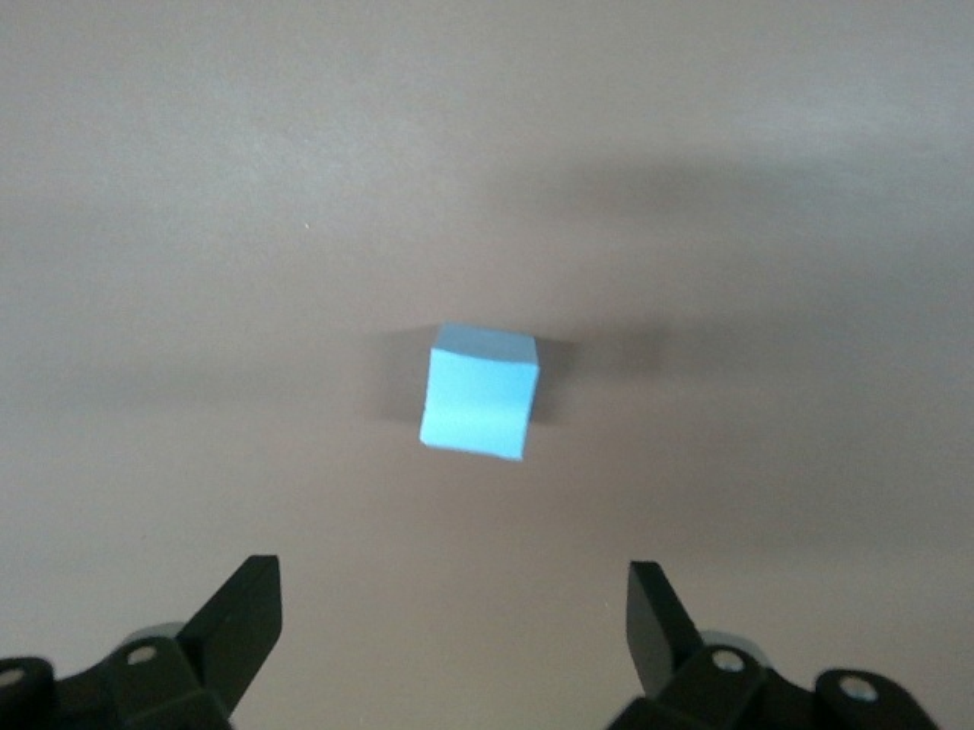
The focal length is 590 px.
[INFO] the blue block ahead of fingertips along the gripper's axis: 0.17 m
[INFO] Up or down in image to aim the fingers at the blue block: Up
